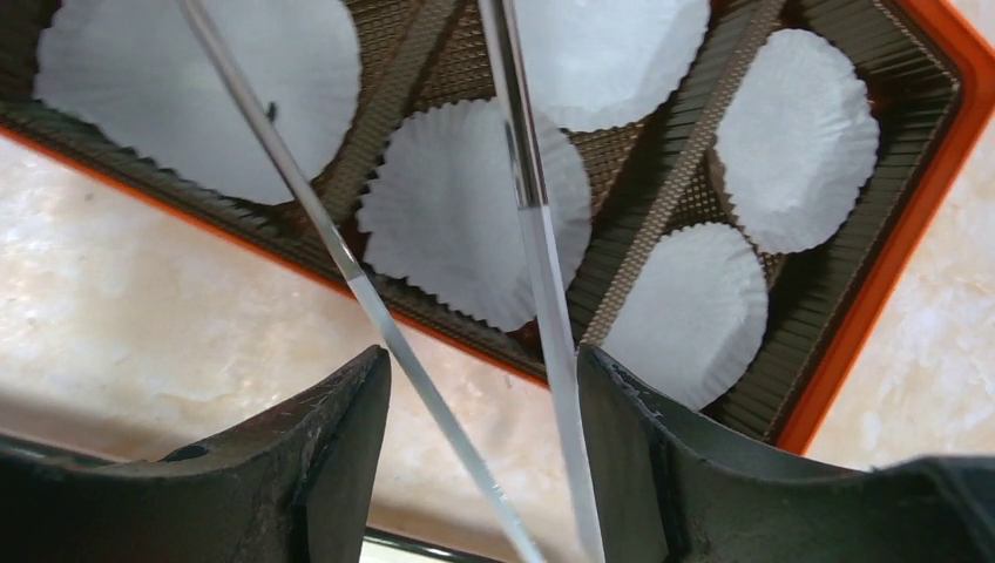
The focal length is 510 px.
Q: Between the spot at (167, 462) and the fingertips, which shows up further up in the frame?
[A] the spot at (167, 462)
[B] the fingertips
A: [B] the fingertips
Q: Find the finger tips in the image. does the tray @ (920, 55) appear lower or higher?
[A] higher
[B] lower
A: [A] higher
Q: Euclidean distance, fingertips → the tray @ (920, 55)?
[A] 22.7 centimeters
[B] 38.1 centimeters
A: [A] 22.7 centimeters
